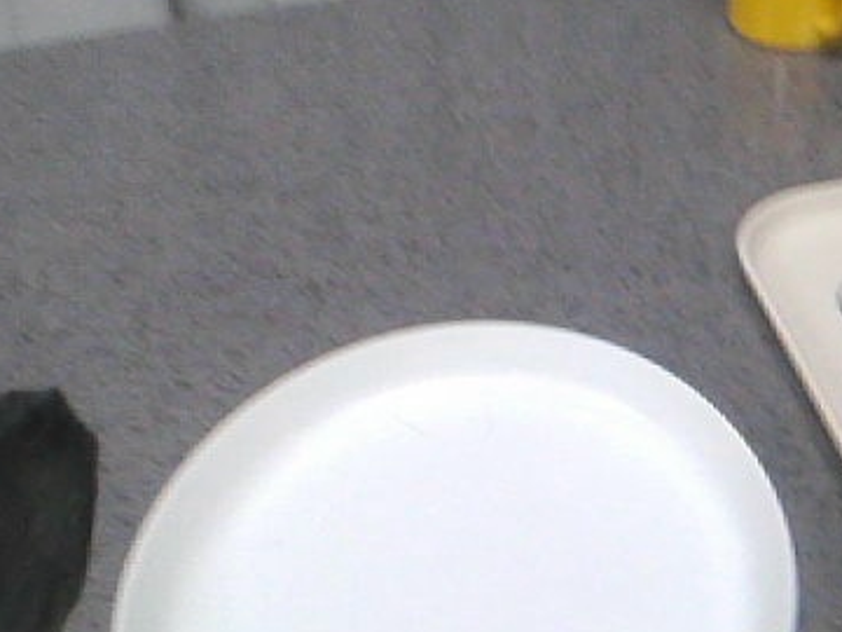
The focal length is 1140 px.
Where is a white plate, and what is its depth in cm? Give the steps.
Location: (466, 584)
Edges: (122, 578), (794, 578)
Span in the image = 794 - 122 = 672 px
Physical span ~ 19.0 cm
Depth = focal length * physical span / span in the image = 1140 * 19.0 / 672 = 32.2 cm
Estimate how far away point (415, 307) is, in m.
0.439
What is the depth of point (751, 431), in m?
0.378
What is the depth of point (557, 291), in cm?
43.7
